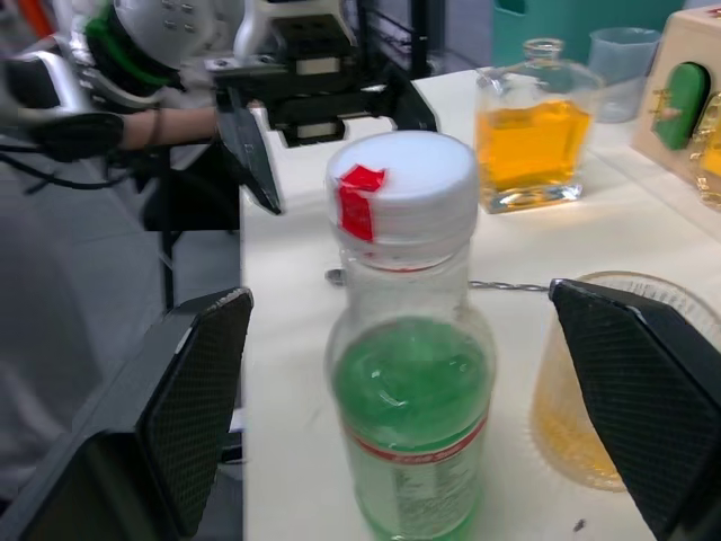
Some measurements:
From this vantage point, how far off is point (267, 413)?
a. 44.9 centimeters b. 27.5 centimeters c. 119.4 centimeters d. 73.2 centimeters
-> b
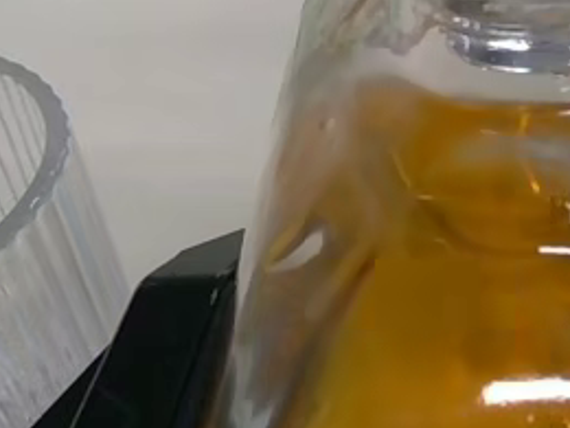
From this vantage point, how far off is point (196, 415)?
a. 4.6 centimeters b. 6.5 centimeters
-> b
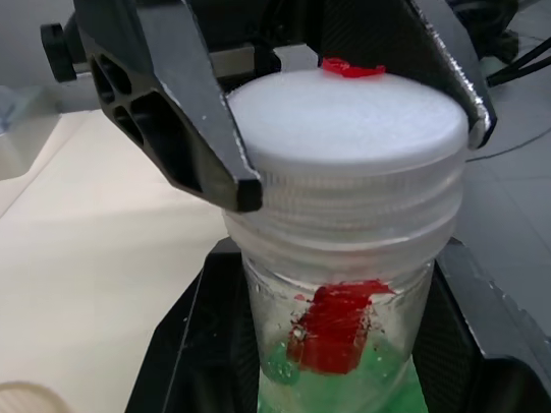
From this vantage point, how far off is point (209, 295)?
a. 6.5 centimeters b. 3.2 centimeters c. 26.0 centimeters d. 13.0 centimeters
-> a
